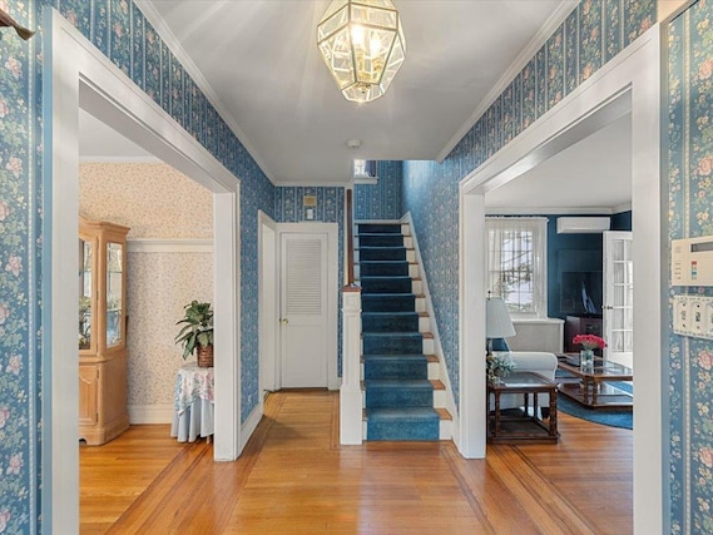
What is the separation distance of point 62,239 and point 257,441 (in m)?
2.74

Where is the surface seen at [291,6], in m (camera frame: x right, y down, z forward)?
(-0.27, -1.08, 1.70)

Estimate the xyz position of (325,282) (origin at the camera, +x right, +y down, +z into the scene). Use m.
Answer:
(-0.39, 0.18, 5.02)

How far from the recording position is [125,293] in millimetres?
3767

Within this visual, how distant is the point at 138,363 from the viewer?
3.83 m

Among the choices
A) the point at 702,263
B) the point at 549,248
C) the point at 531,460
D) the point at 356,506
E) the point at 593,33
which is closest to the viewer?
the point at 702,263

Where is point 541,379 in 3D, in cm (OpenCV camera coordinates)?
(164, 99, 363)

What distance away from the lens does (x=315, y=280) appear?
5025 millimetres

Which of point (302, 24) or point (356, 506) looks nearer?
point (302, 24)

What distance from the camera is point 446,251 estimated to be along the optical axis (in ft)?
12.4

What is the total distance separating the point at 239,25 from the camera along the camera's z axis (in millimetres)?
1819

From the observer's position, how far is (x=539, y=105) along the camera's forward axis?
2.01m

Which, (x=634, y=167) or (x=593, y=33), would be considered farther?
(x=593, y=33)

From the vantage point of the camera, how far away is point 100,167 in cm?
380

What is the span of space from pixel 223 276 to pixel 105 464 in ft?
5.35

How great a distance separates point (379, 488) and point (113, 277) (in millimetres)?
2819

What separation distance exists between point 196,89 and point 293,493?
8.29 feet

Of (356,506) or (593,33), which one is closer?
(593,33)

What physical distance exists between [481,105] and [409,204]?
3274 mm

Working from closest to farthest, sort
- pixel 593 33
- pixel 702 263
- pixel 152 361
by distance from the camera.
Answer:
pixel 702 263 → pixel 593 33 → pixel 152 361

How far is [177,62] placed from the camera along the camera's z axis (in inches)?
79.8

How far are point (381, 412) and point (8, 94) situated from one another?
3.29 metres

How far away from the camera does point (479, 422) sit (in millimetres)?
3149
